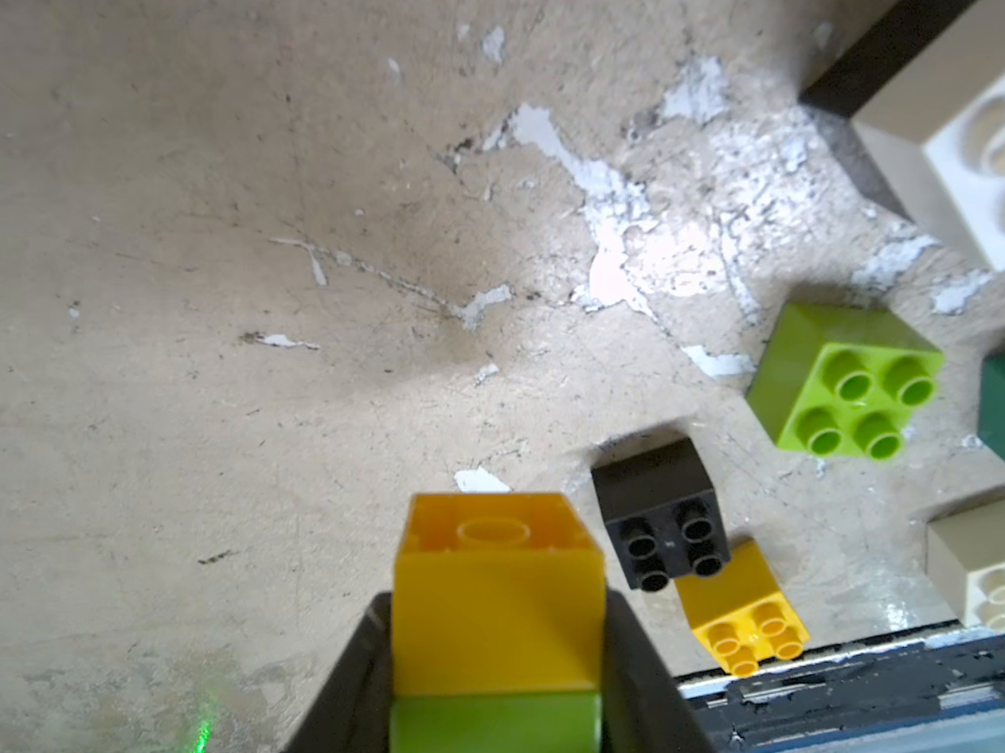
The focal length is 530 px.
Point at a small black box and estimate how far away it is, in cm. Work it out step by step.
Pixel: (655, 490)
Edges: (609, 535), (716, 501)
Apparent size = sqrt((716 - 609)^2 + (535 - 501)^2) = 112 px
Physical size: about 3.1 cm
Distance from the camera = focal length * physical size / apparent size = 530 * 3.1 / 112 = 14.7 cm
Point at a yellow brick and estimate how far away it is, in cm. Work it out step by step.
Pixel: (501, 559)
Edges: (394, 595), (605, 594)
Apparent size = sqrt((605 - 394)^2 + (595 - 594)^2) = 211 px
Physical size: about 3.1 cm
Distance from the camera = focal length * physical size / apparent size = 530 * 3.1 / 211 = 7.8 cm
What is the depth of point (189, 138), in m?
0.12
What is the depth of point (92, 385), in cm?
14.3
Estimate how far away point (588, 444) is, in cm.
16.1
